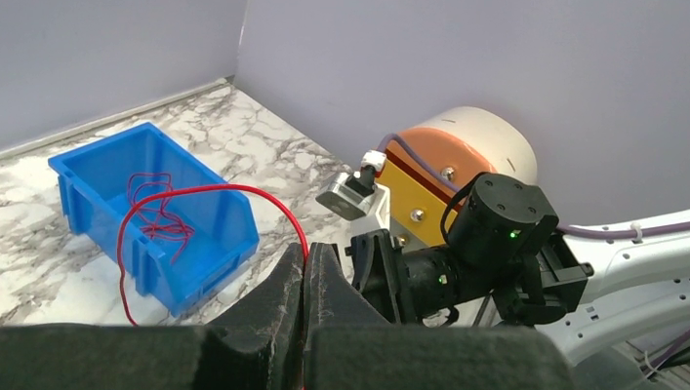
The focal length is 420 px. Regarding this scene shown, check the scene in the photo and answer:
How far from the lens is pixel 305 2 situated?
844mm

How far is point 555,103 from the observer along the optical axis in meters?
0.691

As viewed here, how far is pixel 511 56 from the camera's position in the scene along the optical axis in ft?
2.274

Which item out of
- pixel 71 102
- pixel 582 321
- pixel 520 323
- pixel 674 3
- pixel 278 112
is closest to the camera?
pixel 520 323

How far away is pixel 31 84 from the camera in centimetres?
61.6

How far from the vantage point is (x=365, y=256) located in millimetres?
320

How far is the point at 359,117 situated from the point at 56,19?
1.795ft

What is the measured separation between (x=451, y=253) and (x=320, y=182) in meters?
0.488

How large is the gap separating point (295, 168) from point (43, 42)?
449 millimetres

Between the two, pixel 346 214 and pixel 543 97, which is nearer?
pixel 346 214

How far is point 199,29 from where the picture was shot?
0.842 meters

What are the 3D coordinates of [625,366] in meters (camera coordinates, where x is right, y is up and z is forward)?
(0.499, -0.306, 0.758)

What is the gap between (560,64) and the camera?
66.4 cm

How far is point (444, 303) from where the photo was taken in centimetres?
36.3

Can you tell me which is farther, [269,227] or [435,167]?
[269,227]

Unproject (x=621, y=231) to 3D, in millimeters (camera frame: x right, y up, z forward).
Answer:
(258, -34, 399)

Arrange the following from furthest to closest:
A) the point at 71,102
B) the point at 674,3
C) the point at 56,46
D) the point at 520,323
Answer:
the point at 71,102
the point at 56,46
the point at 674,3
the point at 520,323

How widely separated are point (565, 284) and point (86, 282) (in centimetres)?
54.8

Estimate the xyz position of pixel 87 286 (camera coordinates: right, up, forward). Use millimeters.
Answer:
(-330, -117, 525)

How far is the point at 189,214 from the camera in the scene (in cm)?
64.6

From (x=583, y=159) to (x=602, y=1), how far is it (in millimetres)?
239

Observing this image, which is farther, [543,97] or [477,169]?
[543,97]

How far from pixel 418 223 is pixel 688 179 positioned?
16.08 inches
